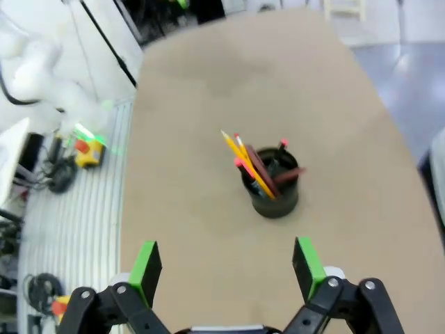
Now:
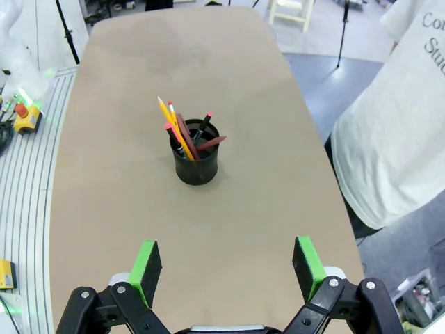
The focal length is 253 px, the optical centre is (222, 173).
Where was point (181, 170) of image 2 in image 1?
[259, 206]
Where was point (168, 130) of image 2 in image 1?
[239, 167]
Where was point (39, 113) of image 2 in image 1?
[102, 146]
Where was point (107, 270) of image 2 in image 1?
[182, 314]
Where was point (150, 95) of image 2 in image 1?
[215, 120]
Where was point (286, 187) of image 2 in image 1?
[374, 212]
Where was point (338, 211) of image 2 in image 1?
[429, 233]
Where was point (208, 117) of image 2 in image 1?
[283, 144]
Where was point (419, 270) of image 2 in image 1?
out of view
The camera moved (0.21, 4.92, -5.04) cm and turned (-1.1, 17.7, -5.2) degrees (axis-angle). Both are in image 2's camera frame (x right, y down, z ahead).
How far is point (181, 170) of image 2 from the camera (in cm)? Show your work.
Match in image 1: (259, 206)
Lens distortion: small
Corrected for the turn = (259, 206) rotated by (1.1, -17.7, 5.2) degrees = (177, 201)
Disparity in y = 201 - 170 = 31 px
Pixels from centre = 201 - 173 = 28 px
Depth = (focal length * move down - pixels from centre * move ahead) / disparity = (253 * 4.92 - 28 * (-5.04)) / 31 = (1244.76 - (-141.12)) / 31 = 1385.88 / 31 = 44.7 cm
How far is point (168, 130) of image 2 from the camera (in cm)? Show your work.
Match in image 1: (239, 167)
Lens distortion: small
Corrected for the turn = (239, 167) rotated by (1.1, -17.7, 5.2) degrees = (160, 160)
Disparity in y = 160 - 130 = 30 px
Pixels from centre = 160 - 173 = -13 px
Depth = (focal length * move down - pixels from centre * move ahead) / disparity = (253 * 4.92 - (-13) * (-5.04)) / 30 = (1244.76 - 65.52) / 30 = 1179.24 / 30 = 39.3 cm
